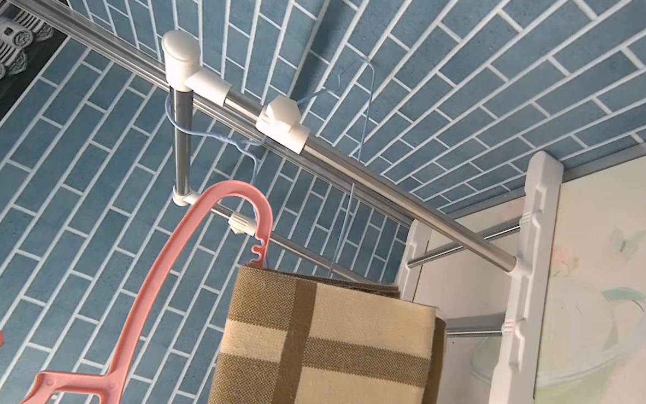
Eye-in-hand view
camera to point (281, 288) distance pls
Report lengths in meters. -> It's roughly 0.404m from the lens.
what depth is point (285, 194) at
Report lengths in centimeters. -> 87.5cm.
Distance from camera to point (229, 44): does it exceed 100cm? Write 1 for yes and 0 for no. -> 0
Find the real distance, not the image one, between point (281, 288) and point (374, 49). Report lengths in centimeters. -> Around 32.9cm, point to point.
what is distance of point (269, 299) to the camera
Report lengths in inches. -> 15.8in, roughly.
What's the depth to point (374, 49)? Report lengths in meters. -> The depth is 0.524m.
